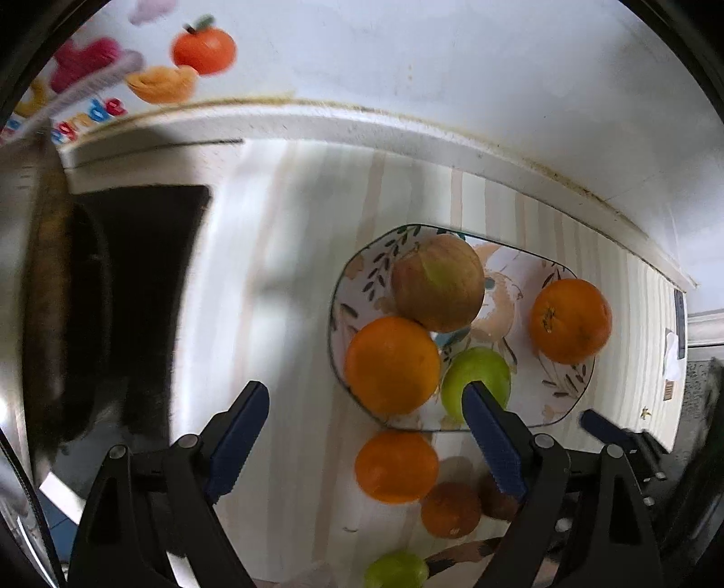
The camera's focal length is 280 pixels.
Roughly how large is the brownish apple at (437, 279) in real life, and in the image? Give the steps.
Physical span: about 6.4 cm
Edges: (432, 331), (443, 234)
Apparent span = sqrt((443 - 432)^2 + (331 - 234)^2) = 98 px
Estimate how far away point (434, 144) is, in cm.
21.8
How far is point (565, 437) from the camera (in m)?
0.230
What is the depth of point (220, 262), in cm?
20.9
